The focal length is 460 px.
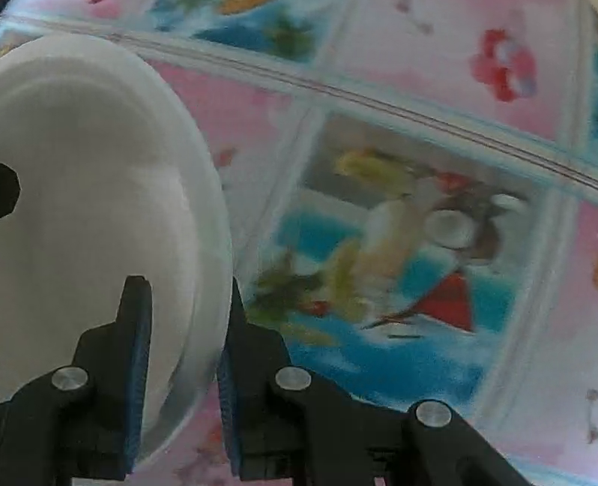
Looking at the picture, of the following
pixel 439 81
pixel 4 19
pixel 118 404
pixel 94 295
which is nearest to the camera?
pixel 118 404

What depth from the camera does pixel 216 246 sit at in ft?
0.31

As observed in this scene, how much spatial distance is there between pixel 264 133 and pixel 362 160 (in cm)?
5.4

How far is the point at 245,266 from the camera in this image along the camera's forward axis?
8.98 inches

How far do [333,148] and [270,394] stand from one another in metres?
0.17

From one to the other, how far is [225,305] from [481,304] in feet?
0.50

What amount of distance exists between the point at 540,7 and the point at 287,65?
16.5 cm

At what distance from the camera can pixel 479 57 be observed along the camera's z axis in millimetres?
229

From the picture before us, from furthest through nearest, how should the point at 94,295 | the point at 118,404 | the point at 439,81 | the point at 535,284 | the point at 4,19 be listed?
1. the point at 4,19
2. the point at 439,81
3. the point at 535,284
4. the point at 94,295
5. the point at 118,404

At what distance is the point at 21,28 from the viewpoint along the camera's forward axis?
29.4 centimetres

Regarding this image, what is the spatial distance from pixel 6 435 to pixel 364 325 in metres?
0.17

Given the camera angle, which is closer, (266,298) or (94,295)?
(94,295)

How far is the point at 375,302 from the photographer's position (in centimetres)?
21.5

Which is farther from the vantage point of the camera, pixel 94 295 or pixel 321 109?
pixel 321 109

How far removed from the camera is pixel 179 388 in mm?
93

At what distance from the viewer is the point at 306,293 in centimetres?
22.1

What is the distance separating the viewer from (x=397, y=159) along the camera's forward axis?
226mm

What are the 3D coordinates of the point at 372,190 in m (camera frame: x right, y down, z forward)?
(0.036, -0.025, 0.225)

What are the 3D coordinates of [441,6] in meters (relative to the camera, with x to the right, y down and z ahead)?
(0.091, -0.131, 0.238)

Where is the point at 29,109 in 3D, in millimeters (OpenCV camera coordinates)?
(-86, -42, 126)

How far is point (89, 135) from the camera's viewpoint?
13.3 centimetres

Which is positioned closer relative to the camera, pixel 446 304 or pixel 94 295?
pixel 94 295

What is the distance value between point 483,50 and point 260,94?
13.1 centimetres
